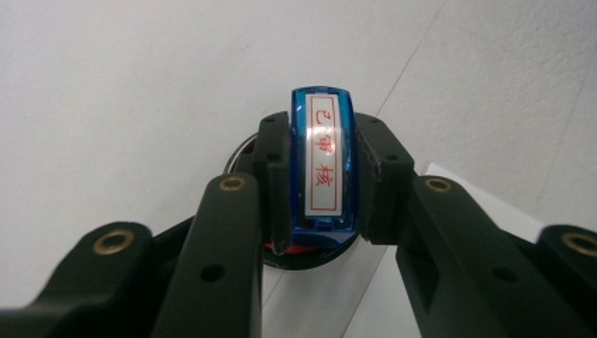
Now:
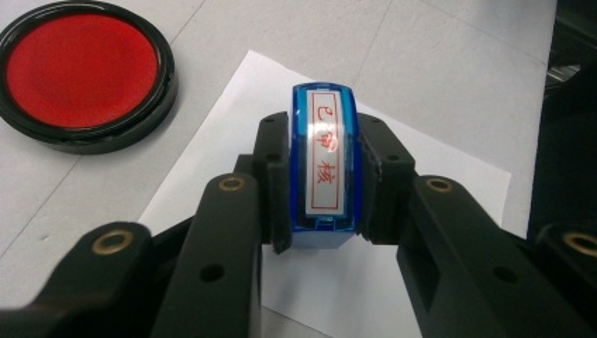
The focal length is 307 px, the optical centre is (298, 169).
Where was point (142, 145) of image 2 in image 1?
[336, 261]
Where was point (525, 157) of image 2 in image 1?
out of view
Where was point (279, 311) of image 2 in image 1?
out of view
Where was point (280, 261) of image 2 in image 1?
out of view
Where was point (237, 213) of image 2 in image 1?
on the gripper
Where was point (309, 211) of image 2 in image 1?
moved
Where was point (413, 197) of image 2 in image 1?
on the gripper
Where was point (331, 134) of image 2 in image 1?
moved
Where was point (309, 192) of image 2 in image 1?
moved
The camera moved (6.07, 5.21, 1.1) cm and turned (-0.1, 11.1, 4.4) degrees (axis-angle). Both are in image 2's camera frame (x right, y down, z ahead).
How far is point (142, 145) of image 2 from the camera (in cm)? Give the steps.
Match in image 1: (336, 261)
Lens distortion: small
Corrected for the turn = (336, 261) rotated by (0.1, -11.1, -4.4) degrees = (283, 259)
Parallax in x = 283 - 142 = 141 px
Pixels from centre = 283 - 298 = -15 px
Depth = (focal length * move right - pixels from centre * move ahead) / parallax = (307 * 6.07 - (-15) * 1.1) / 141 = (1863.49 - (-16.5)) / 141 = 1879.99 / 141 = 13.3 cm
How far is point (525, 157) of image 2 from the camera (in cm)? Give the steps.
Match in image 1: out of view, so can't triangulate
Depth ~ 16.5 cm
